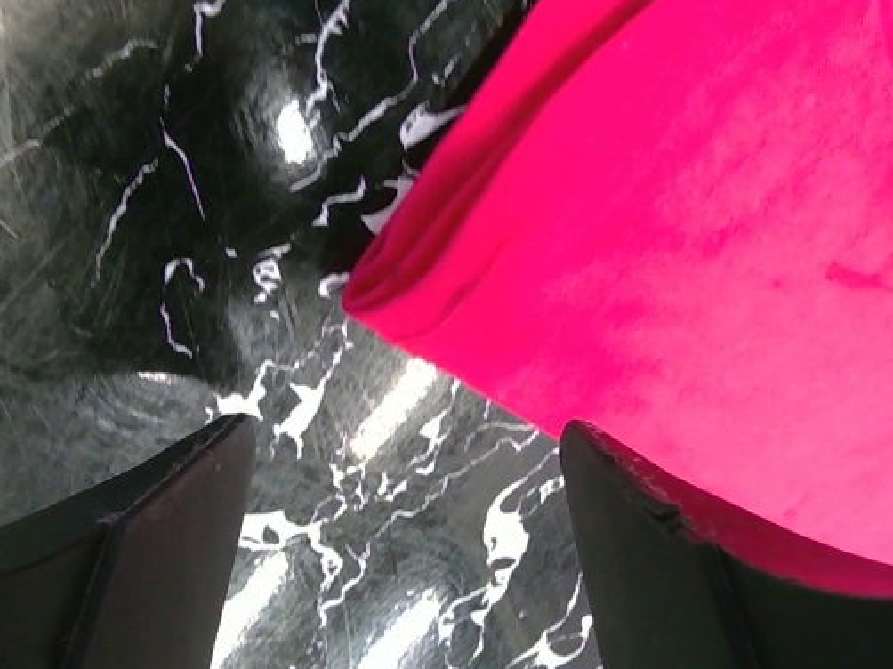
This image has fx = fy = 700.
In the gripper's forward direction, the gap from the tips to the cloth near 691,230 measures 5.4 cm.
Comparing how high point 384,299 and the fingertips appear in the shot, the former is higher.
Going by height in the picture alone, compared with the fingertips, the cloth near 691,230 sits higher.
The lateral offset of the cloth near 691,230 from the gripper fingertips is 7.1 cm right.
